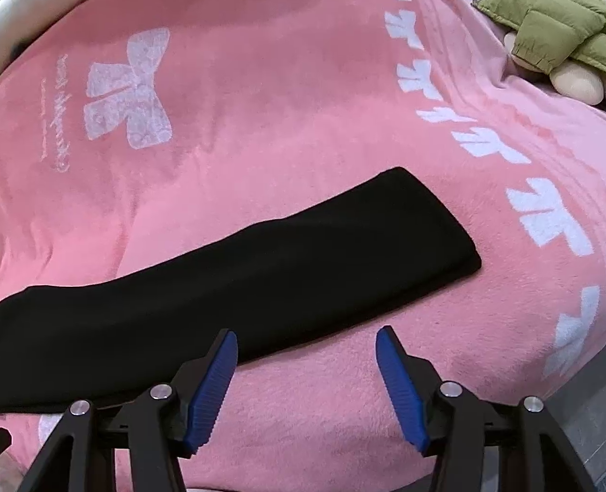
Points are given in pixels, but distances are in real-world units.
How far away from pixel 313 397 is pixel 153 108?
1.864 ft

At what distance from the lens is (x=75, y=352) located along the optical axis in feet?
0.81

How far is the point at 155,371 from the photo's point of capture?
219mm

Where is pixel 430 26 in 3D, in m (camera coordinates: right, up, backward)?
(0.289, 0.507, -0.501)

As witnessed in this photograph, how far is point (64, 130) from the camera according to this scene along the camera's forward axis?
0.47m

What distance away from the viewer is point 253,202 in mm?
361

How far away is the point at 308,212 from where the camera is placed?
0.923 ft

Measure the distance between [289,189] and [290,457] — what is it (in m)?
0.29

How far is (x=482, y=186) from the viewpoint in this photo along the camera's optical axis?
0.28 metres

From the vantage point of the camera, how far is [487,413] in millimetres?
62

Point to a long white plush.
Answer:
[17,24]

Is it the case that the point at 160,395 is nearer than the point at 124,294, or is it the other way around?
the point at 160,395

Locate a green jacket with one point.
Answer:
[583,32]

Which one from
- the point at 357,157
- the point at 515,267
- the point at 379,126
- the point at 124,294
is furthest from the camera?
the point at 379,126

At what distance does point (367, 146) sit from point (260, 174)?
0.15 m

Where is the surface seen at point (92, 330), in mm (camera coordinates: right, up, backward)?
(-232, -91, -259)

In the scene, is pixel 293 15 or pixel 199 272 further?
pixel 293 15

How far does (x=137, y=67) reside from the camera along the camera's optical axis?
1.528 feet

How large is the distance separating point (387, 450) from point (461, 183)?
0.874 ft
